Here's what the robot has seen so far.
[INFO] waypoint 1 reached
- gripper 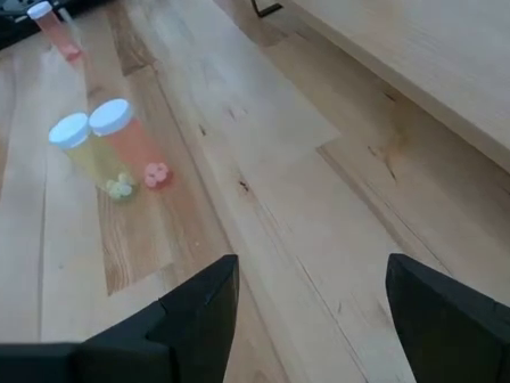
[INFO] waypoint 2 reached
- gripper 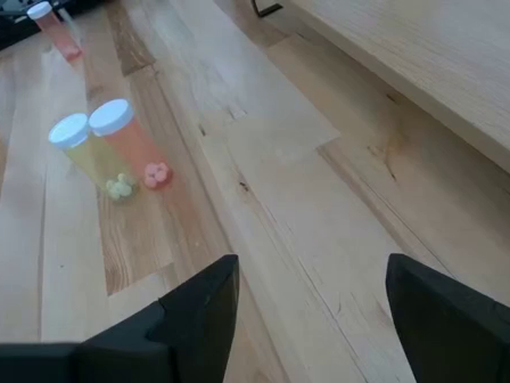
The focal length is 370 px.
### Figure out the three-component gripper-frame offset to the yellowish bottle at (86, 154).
Move the gripper 5.4 inches to the left, 0.1 inches up and 5.4 inches forward.

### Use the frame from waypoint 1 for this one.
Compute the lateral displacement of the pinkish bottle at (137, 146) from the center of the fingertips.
About 4.0 inches to the left.

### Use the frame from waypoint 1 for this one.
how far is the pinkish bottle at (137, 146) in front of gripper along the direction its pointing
The pinkish bottle at (137, 146): 5.3 inches.

